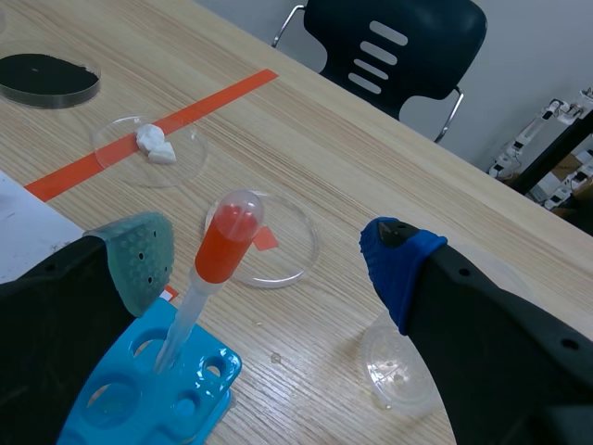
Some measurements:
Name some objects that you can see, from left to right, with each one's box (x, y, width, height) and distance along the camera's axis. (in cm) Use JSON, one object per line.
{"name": "petri dish with black powder", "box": [0, 41, 101, 67], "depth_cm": 32.1}
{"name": "clear petri dish", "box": [0, 40, 101, 68], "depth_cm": 30.2}
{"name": "white paper sheet", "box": [0, 171, 83, 113], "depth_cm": 23.0}
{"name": "orange tape strip", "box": [25, 70, 252, 131], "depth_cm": 25.3}
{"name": "clear petri dish", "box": [91, 115, 117, 73], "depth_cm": 30.1}
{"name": "white cotton ball", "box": [135, 124, 30, 31], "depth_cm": 30.1}
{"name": "plastic dropper pipette", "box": [155, 190, 108, 183], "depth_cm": 8.7}
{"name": "clear petri dish", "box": [205, 191, 114, 97], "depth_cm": 29.0}
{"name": "black plastic chair", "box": [272, 0, 215, 143], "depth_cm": 97.5}
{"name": "clear petri dish", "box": [360, 245, 178, 170], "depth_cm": 24.2}

